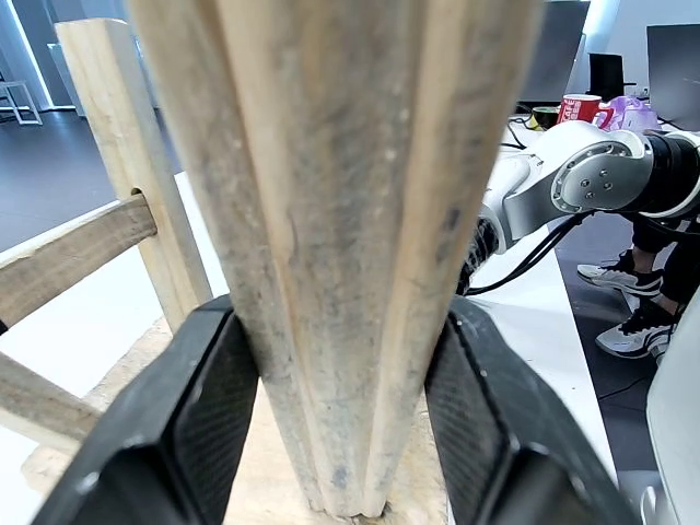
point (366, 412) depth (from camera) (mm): 86
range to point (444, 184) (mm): 51
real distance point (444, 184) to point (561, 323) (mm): 318
